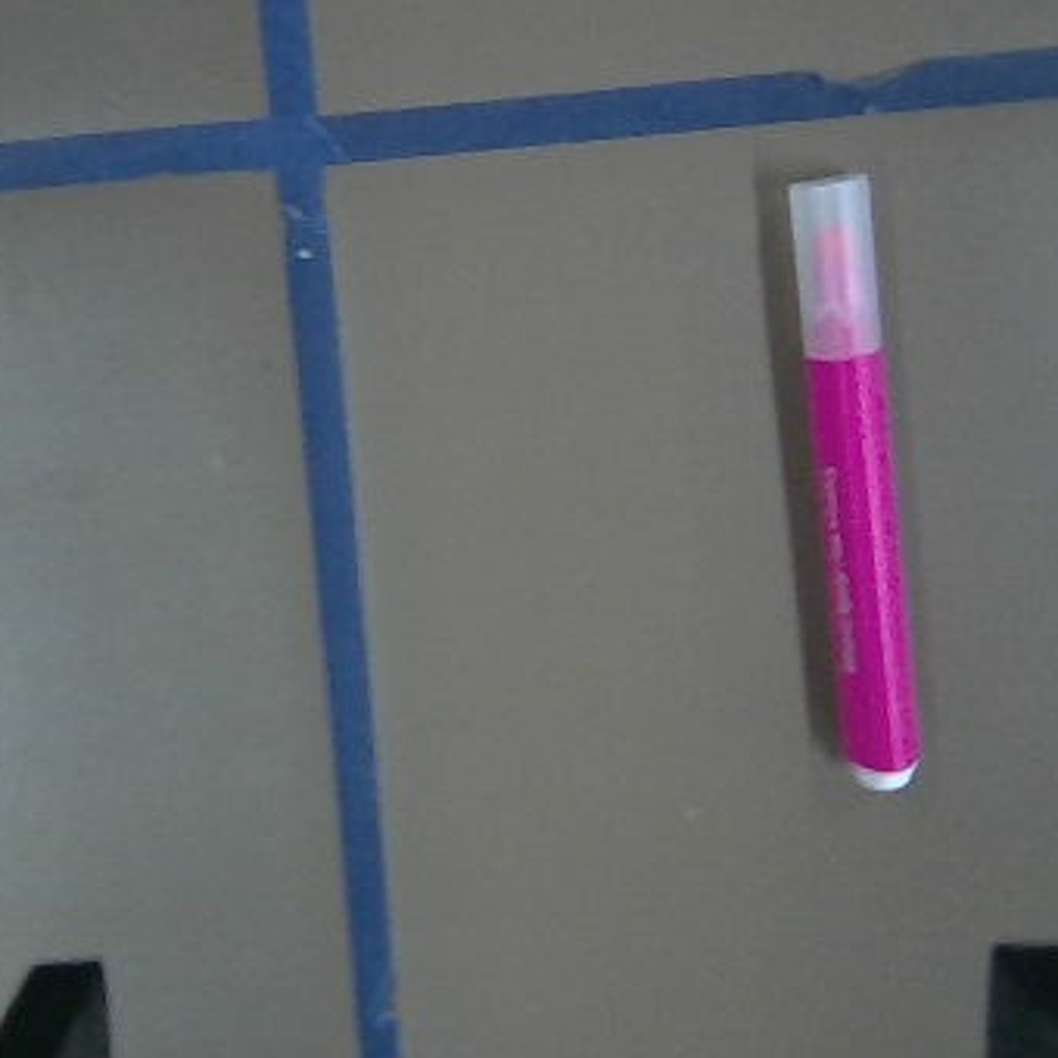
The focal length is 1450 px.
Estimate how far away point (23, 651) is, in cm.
32.7
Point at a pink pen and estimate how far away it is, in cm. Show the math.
Pixel: (832, 206)
Edges: (828, 177), (882, 788)
Size in pixels = √((882 − 828)² + (788 − 177)²) = 613 px
Physical size ≈ 13.2 cm
Depth = focal length × physical size ÷ size in pixels = 1450 × 13.2 ÷ 613 = 31.2 cm
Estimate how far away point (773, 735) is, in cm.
32.7
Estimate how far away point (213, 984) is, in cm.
34.7
